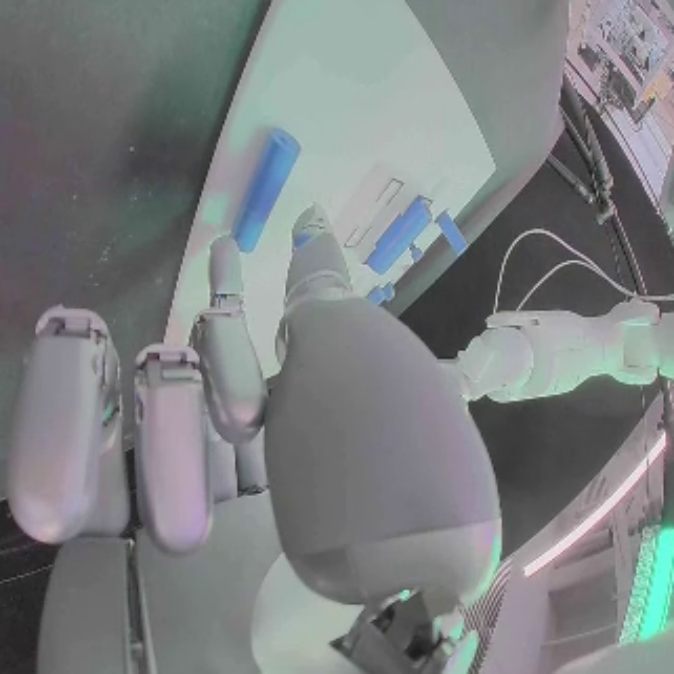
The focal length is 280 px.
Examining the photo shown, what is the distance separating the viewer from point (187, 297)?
6.05 inches

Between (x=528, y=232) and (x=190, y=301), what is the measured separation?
2.722 ft

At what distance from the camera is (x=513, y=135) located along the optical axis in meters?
0.302

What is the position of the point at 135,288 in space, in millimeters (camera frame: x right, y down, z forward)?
(-106, -20, 124)

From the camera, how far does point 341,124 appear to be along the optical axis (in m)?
0.127

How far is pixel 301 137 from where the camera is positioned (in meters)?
0.118

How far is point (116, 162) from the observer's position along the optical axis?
0.072 m

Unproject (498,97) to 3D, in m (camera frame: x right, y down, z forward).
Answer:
(0.156, -0.169, 0.205)

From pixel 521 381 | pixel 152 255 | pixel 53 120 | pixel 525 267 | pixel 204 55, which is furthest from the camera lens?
pixel 525 267

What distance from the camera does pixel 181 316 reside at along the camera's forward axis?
6.45 inches

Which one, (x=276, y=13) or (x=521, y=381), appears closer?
(x=276, y=13)

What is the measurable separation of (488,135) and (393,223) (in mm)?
154

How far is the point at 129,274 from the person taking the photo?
0.114 m

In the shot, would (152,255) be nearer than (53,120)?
No

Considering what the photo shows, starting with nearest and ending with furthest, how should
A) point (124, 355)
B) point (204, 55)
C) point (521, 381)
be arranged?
point (204, 55)
point (124, 355)
point (521, 381)

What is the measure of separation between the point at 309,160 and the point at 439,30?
0.308 ft

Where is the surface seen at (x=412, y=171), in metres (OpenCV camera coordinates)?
(0.063, -0.103, 0.209)

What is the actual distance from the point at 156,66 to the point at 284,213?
0.321ft

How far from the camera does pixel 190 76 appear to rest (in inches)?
2.72

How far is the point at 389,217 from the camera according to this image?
0.704 ft

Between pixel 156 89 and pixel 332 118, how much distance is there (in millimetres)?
81

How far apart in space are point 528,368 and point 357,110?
0.409 metres
